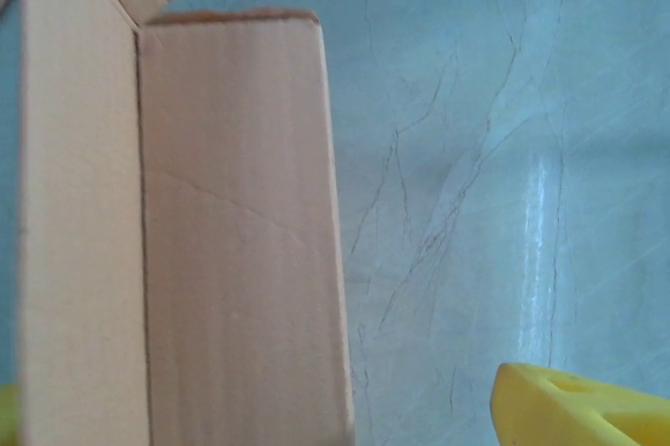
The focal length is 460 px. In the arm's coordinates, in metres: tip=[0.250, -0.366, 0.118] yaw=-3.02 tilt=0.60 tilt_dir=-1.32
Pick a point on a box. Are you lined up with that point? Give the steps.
Box: pixel (232, 287)
Spot straight below the gripper: (298, 390)
Offset right in the image ≈ -0.012 m
Offset up in the image ≈ 0.021 m
Image right, in the arm's axes = (cos(yaw), sin(yaw)) = (cos(-3.02), sin(-3.02)) = (-0.993, -0.121)
Image up, in the arm's axes = (-sin(yaw), cos(yaw)) = (0.121, -0.993)
Move = offset right × image right + offset up × image up = -0.012 × (-0.993, -0.121) + 0.021 × (0.121, -0.993) = (0.014, -0.019) m
New position = tip + move = (0.250, -0.366) + (0.014, -0.019) = (0.264, -0.385) m
Length of the move = √(0.014² + (-0.019)²) = 0.024 m
Lined up (within 0.02 m)? 0.024 ≥ 0.02, so no
